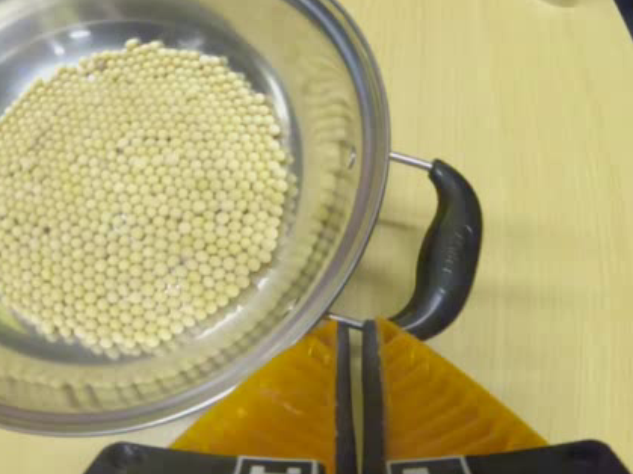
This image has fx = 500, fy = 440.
How far from the camera would you say point <216, 33> is? About 10.1 inches
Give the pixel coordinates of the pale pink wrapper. Not visible
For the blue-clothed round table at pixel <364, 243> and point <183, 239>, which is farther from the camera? Blue-clothed round table not visible
Please report the distance between the lens and point <108, 196>. About 9.0 inches
